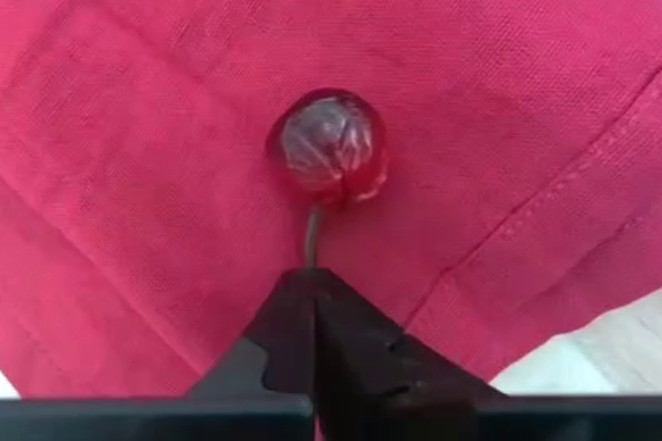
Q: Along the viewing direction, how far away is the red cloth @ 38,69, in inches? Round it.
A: 4
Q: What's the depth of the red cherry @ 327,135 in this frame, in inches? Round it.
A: 4
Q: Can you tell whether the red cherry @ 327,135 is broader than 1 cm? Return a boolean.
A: true
